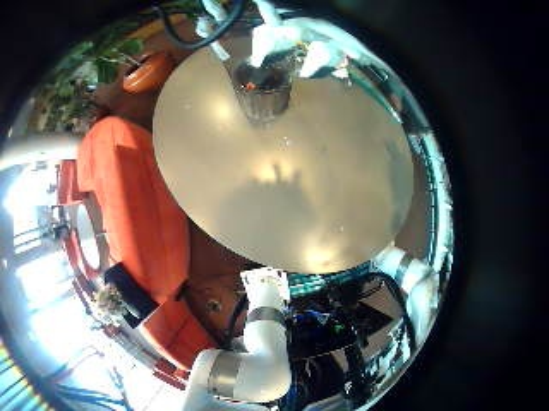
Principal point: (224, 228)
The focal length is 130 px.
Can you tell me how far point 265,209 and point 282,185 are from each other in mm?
64

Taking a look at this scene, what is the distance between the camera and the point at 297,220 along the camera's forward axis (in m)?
0.255

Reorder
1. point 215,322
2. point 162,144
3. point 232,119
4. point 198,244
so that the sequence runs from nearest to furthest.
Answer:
point 232,119
point 162,144
point 198,244
point 215,322

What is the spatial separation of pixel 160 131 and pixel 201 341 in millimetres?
2033

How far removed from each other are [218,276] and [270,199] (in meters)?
1.036

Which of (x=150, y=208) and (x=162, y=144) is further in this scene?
(x=150, y=208)

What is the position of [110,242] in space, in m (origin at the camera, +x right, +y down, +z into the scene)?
(-0.958, 0.122, 0.861)

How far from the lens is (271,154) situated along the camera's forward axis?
24.1 cm

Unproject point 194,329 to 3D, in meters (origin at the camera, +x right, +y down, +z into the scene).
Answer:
(-0.367, 1.294, 1.335)

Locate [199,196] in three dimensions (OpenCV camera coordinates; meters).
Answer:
(-0.058, -0.078, 0.306)

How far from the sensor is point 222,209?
29.8cm

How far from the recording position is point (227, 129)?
0.829ft

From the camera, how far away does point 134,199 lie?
60.3 centimetres

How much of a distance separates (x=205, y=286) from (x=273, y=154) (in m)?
1.278

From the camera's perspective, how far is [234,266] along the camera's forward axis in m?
1.081

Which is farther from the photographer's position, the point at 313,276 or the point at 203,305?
the point at 203,305

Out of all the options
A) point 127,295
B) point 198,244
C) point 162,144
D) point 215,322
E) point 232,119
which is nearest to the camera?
point 232,119

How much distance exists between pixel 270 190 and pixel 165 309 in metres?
1.319

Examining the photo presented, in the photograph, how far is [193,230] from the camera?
1119 millimetres

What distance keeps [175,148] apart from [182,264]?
0.929 meters

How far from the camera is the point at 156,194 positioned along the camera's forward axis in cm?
73.0

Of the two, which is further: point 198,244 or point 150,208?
point 198,244

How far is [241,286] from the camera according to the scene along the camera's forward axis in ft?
3.619
